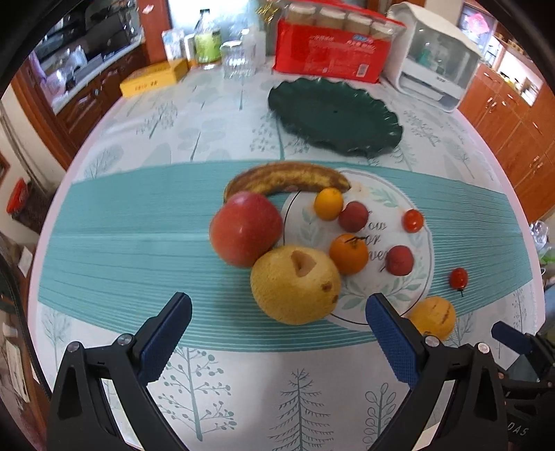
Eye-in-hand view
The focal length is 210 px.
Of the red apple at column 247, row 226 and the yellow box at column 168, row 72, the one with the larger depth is the yellow box.
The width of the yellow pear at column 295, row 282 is 7 cm.
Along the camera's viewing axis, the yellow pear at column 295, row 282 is 15 cm out.
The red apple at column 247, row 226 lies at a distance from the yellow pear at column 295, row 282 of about 6 cm.
